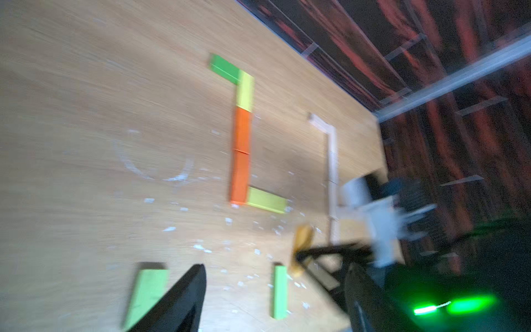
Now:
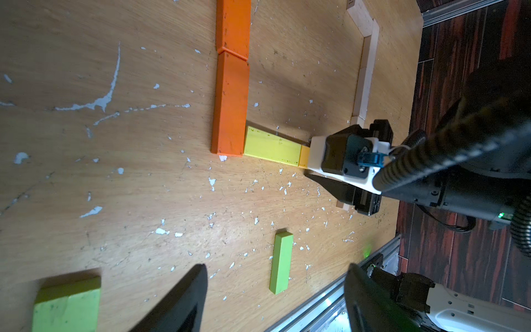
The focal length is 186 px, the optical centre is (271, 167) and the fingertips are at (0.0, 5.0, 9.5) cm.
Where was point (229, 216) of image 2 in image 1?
[239, 245]
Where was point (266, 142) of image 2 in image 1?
[261, 196]
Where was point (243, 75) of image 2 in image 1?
[246, 161]
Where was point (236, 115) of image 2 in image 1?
[242, 181]
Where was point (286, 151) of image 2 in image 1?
[275, 202]
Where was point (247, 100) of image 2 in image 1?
[248, 174]
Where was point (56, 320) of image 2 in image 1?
[148, 282]
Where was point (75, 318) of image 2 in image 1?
[155, 285]
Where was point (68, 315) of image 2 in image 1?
[153, 281]
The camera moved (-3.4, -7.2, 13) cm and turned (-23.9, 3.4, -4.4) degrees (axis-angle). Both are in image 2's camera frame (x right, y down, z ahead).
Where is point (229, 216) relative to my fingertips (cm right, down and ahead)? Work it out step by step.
In image 1: (239, 245)
Lens distortion: small, but non-square pixels can throw off triangulation
Estimated depth ≈ 20.9 cm
Right of the camera ≈ -4.7 cm
Down from the camera ≈ 5.1 cm
Offset = (right, down, depth) − fingertips = (-4.7, 5.1, 20.9) − (0.0, 5.0, 9.5) = (-4.7, 0.1, 11.4) cm
Between the fingers? no
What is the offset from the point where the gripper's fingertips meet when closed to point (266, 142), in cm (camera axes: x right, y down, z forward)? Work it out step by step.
In image 1: (261, 196)
Lens distortion: small, but non-square pixels can throw off triangulation
Estimated depth ≈ 21.9 cm
Right of the camera = (x − centre x) × depth ÷ focal length = (266 − 271) × 21.9 ÷ 186 = -0.6 cm
Down from the camera = (y − centre y) × depth ÷ focal length = (142 − 167) × 21.9 ÷ 186 = -2.9 cm
Offset = (right, down, depth) − fingertips = (-0.6, -2.9, 21.9) − (0.0, 5.0, 9.5) = (-0.6, -7.9, 12.4) cm
Between the fingers? no
